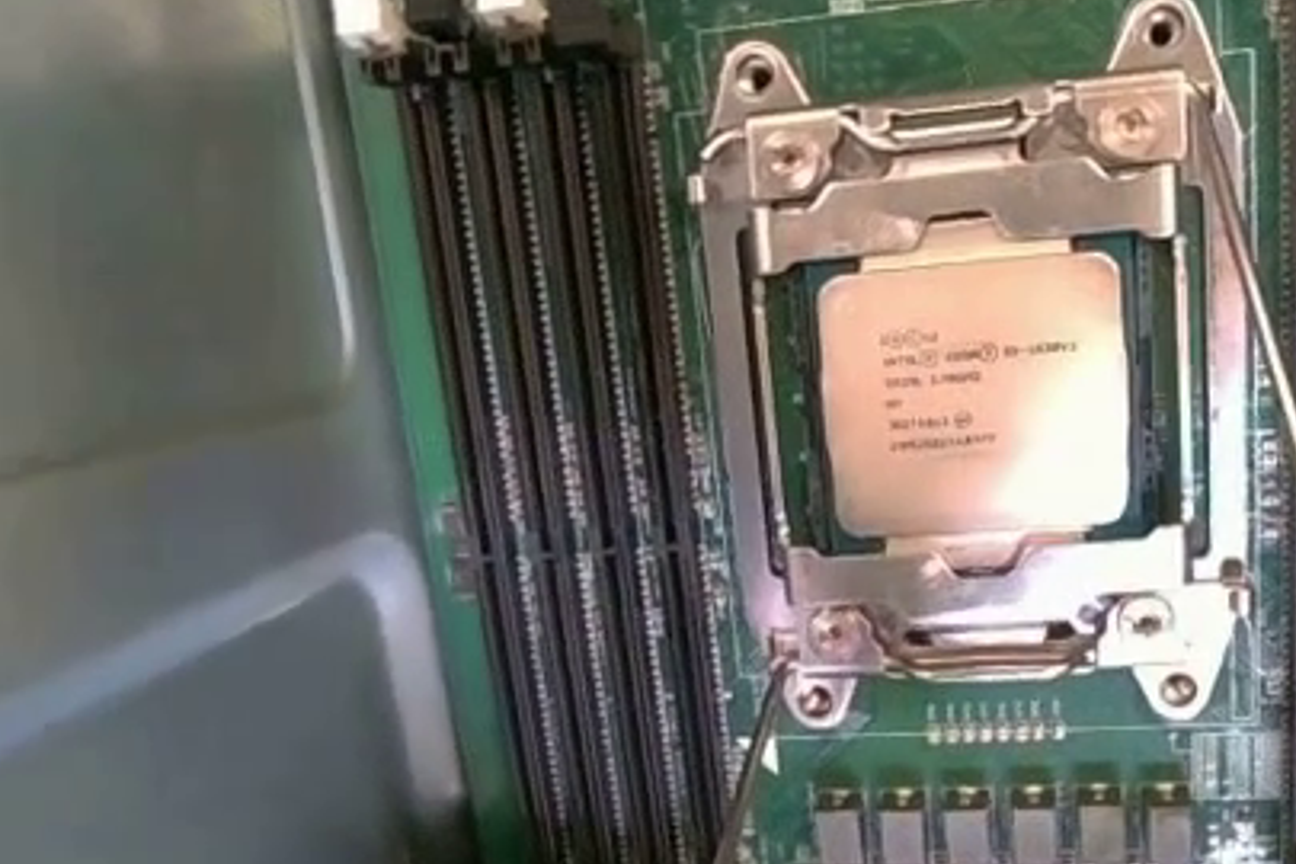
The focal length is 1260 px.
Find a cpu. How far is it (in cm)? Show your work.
Position in the image: (974, 398)
Edge pixels: (824, 415), (1132, 383)
Span in pixels = √((1132 - 824)² + (415 - 383)²) = 310 px
Actual span ≈ 4.4 cm
Depth = focal length × actual span / span in pixels = 1260 × 4.4 / 310 = 17.9 cm
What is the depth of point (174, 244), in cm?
15.4
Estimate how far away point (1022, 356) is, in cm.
17.6
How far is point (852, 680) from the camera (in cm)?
19.9
